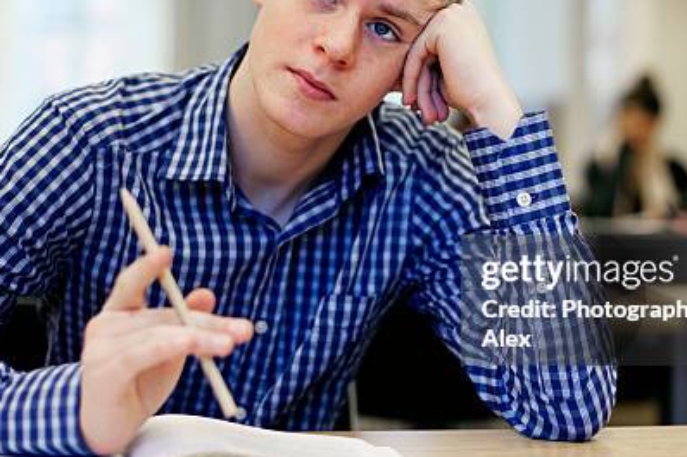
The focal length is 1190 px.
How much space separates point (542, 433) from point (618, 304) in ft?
1.14

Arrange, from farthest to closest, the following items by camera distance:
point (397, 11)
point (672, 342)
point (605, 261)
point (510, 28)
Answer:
point (510, 28) → point (672, 342) → point (605, 261) → point (397, 11)

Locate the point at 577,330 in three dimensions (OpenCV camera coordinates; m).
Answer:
(0.25, 0.11, 1.25)

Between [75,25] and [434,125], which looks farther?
[75,25]

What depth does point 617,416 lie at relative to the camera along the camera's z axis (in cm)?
352

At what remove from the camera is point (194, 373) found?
1298 mm

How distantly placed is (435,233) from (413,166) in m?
0.08

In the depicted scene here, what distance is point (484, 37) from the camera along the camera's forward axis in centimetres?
129

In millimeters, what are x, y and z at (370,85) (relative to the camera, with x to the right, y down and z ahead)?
(28, -148, 1225)

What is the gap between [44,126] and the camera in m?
1.24

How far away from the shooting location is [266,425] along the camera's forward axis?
4.31 feet

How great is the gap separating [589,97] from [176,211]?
6109mm

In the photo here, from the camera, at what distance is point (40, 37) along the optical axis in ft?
27.6

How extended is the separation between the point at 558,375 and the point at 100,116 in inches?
21.7

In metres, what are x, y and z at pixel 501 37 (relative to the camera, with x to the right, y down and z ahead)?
(1.10, -1.33, 8.20)

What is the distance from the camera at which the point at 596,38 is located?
6986mm

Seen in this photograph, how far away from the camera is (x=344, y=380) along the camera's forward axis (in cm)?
139

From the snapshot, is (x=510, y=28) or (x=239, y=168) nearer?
(x=239, y=168)

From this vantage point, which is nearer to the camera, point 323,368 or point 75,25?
point 323,368

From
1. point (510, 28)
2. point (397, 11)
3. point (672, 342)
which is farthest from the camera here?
point (510, 28)

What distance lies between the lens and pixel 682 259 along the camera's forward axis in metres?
2.60

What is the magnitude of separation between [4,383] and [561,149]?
6.68 meters

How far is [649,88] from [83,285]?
4.03 m
